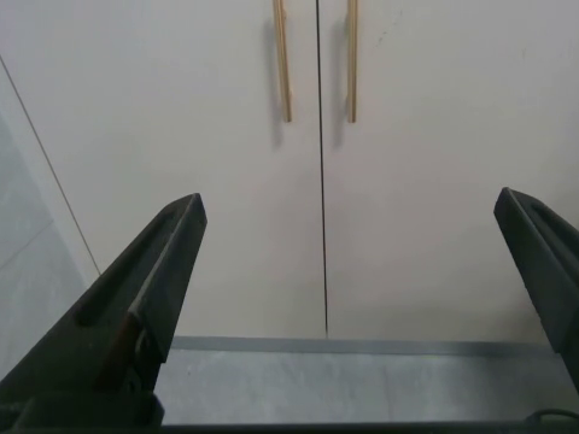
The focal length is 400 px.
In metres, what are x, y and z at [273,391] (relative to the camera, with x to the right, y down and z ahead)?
(-0.031, 0.365, 0.815)

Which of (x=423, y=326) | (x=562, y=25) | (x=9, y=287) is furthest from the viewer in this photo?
(x=423, y=326)

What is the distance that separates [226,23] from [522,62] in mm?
355

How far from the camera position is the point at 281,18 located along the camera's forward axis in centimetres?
43.6

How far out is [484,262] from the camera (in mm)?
617

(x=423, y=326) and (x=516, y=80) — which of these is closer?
(x=516, y=80)

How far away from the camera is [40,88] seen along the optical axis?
1.776 ft

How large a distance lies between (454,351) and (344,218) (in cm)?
45.9

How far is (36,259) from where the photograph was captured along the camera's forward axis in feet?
2.07

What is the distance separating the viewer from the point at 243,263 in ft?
2.22

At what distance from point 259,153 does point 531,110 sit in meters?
0.36

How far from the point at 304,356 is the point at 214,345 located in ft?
0.67

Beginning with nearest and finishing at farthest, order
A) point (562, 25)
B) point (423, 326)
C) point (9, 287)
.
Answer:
1. point (562, 25)
2. point (9, 287)
3. point (423, 326)

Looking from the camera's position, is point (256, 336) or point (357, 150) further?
point (256, 336)

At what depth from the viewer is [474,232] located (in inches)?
23.07

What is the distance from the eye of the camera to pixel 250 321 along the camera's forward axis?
0.76 metres

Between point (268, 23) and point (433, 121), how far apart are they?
0.24 metres

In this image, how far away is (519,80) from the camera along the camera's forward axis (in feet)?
1.49

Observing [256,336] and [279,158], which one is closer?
[279,158]

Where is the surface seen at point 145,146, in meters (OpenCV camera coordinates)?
(-0.201, -0.099, 0.571)

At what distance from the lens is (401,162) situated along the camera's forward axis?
536mm

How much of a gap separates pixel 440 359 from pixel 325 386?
0.861 ft

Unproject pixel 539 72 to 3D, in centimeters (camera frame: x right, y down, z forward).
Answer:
(30.5, -17.6, 44.7)
